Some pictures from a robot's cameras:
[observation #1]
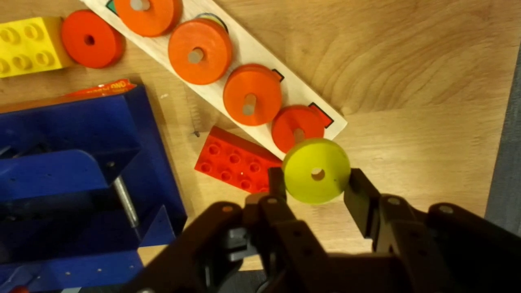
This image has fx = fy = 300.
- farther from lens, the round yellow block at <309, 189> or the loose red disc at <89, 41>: the loose red disc
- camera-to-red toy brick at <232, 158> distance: 8.7 in
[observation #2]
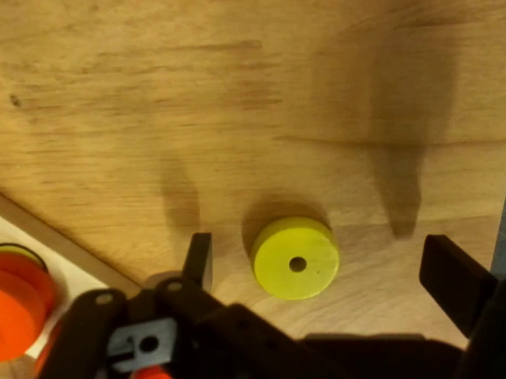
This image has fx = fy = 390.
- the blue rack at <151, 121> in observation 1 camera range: 8.7 in
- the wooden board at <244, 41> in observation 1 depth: 7.6 in
